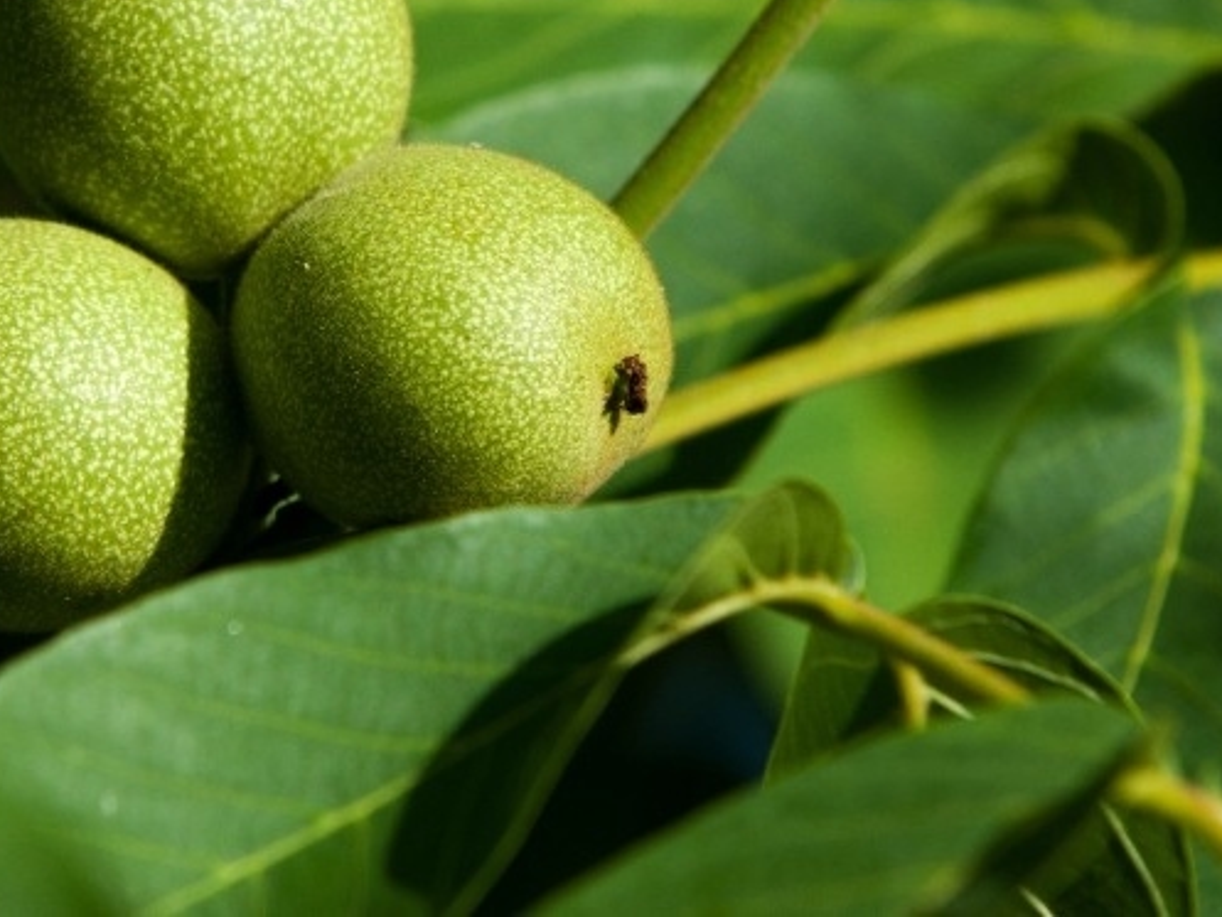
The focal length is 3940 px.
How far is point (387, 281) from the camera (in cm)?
34.5
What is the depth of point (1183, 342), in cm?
42.1
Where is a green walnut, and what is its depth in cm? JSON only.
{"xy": [188, 35], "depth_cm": 36.3}
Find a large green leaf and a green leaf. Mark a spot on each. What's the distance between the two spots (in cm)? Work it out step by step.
Large green leaf: pixel (370, 701), depth ≈ 32.7 cm
Green leaf: pixel (756, 195), depth ≈ 43.2 cm
Difference in the image plane ≈ 6.0 cm
Depth difference = 43.2 − 32.7 = 10.5 cm
Total distance = √(difference in the image plane² + depth difference²) = √(6.0² + 10.5²) = 12.1 cm
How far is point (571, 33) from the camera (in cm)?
48.4
